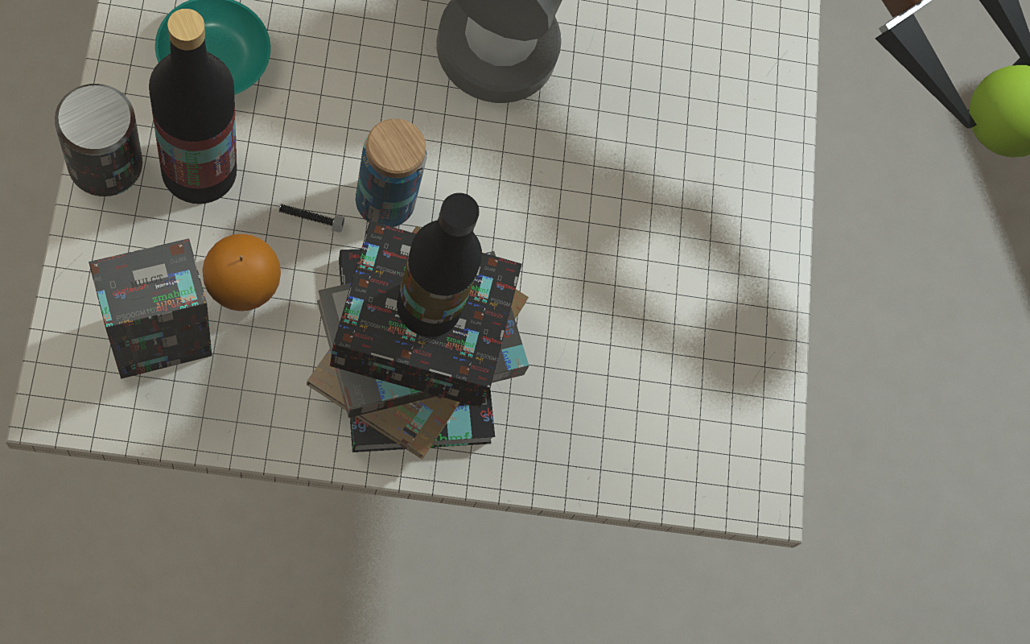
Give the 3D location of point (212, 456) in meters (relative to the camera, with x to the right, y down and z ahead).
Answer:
(-0.292, 0.130, 1.485)

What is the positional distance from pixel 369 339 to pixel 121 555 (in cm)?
105.8

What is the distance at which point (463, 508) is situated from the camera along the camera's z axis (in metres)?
2.40

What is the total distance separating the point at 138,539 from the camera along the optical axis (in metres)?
2.30

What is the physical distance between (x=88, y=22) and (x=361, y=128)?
112.1 centimetres

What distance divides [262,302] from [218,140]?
0.543 feet

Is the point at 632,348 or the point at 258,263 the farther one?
the point at 632,348

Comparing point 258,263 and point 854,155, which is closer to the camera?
point 258,263

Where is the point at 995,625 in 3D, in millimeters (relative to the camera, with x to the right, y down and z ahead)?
(770, 485, 2472)

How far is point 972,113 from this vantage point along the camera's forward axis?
1390 mm

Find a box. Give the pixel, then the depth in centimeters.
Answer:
(153, 307), 135.5 centimeters

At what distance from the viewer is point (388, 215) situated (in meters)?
1.55

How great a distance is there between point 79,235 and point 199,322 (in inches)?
8.29

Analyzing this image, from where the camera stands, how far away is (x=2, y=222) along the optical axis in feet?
7.95

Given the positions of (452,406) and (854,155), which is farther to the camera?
(854,155)

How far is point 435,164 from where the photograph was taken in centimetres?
161.7

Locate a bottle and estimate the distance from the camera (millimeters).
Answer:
(441, 269), 1259 millimeters

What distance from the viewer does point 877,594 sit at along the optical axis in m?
2.46

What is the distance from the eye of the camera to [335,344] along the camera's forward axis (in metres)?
1.39
